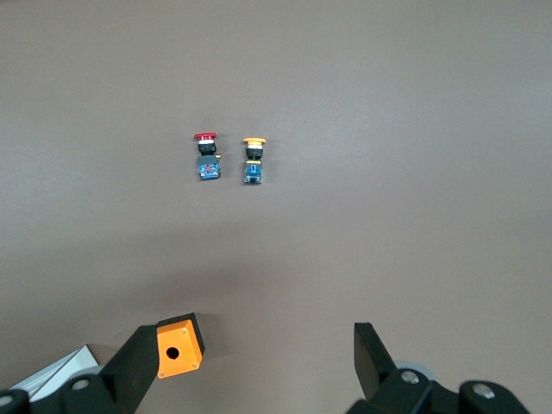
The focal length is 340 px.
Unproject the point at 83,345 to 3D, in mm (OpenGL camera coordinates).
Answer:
(-362, -255, -614)

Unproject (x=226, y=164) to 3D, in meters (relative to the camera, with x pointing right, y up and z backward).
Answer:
(-0.092, 0.078, -0.595)

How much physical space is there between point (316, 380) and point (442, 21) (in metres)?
0.696

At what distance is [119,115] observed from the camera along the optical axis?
580 millimetres

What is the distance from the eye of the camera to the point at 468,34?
0.585 m

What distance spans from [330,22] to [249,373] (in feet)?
2.155

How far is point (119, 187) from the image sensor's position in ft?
1.941

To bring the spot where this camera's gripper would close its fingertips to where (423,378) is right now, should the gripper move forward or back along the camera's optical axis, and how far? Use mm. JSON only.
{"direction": "back", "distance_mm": 60}

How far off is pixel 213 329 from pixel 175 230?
7.81 inches

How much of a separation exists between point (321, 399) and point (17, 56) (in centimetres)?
82.6

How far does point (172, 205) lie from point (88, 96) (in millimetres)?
238

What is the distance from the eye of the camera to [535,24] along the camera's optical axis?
58.7 centimetres

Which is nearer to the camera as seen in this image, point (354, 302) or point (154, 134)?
point (154, 134)

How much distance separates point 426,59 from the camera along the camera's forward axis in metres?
0.588

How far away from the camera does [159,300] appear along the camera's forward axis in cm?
61.2

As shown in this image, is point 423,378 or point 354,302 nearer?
point 423,378

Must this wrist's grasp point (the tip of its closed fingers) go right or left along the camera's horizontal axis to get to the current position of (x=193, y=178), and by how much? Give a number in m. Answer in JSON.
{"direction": "left", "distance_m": 0.140}

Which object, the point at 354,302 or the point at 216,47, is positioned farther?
the point at 354,302

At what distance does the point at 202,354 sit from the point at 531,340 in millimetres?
632

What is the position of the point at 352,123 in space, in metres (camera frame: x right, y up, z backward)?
(0.132, 0.151, -0.595)

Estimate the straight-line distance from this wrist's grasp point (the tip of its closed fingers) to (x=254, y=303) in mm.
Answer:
471

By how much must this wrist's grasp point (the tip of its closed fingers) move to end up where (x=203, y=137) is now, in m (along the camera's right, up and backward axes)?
(-0.116, 0.180, -0.401)

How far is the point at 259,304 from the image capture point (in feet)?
2.034

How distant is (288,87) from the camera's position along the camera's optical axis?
1.920 feet

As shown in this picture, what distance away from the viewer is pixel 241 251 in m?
0.610
